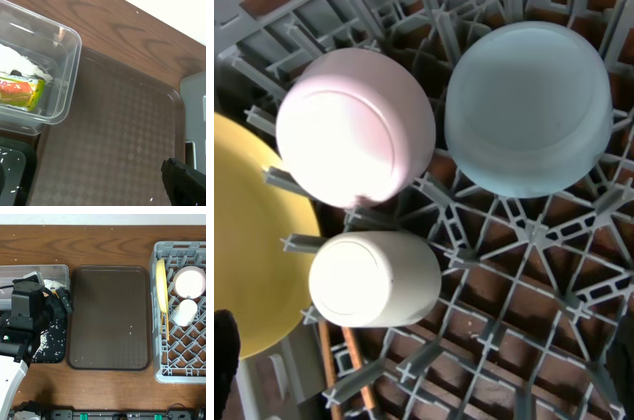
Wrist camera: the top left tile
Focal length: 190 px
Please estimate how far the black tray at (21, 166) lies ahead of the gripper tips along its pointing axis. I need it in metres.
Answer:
0.132 m
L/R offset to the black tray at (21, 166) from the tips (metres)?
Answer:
0.090 m to the left
